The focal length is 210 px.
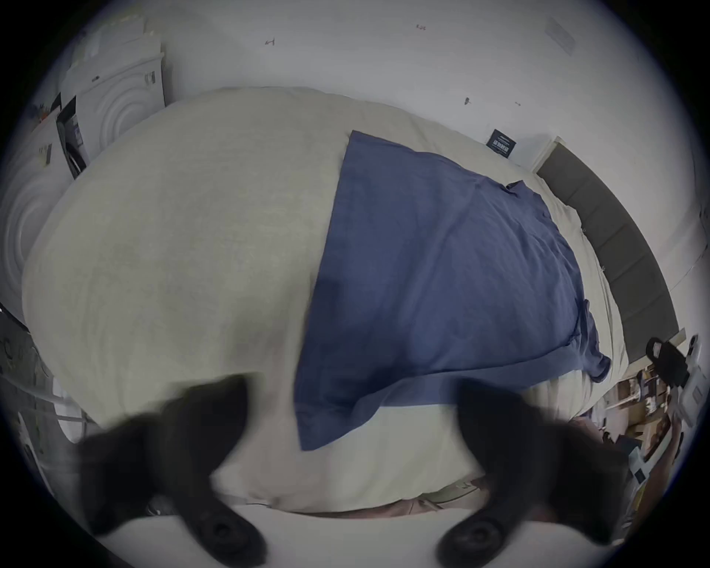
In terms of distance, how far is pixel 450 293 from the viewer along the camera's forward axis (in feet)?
0.694

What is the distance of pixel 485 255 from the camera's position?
266 millimetres

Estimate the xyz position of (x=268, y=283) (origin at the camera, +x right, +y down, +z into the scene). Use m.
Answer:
(-0.077, -0.002, 0.175)

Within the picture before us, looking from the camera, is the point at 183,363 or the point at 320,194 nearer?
the point at 183,363

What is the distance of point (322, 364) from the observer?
0.502ft

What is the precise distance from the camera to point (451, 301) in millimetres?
207

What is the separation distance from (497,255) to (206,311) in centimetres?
37.6

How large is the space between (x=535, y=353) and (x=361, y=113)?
71.5 centimetres

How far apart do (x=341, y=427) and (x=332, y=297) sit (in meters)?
0.108

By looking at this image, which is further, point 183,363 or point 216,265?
point 216,265

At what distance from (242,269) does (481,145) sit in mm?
1088

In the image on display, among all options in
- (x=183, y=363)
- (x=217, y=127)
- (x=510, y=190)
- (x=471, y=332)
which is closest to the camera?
(x=183, y=363)

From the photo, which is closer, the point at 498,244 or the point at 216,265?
the point at 216,265

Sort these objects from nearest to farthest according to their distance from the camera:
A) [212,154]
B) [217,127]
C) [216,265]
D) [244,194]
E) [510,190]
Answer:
[216,265] < [244,194] < [212,154] < [217,127] < [510,190]

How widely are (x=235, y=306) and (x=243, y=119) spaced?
1.555ft

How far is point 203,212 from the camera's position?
0.640ft

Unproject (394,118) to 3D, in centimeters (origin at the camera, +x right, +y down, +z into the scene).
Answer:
(13.2, -56.1, 55.2)

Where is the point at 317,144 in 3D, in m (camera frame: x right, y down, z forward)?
(-0.068, -0.249, 0.315)

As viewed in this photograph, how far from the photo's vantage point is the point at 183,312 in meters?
0.142

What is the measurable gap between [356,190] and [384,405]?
0.250 m

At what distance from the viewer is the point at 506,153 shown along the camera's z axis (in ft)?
2.787

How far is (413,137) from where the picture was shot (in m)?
0.461

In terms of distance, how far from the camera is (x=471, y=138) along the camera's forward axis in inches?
32.78
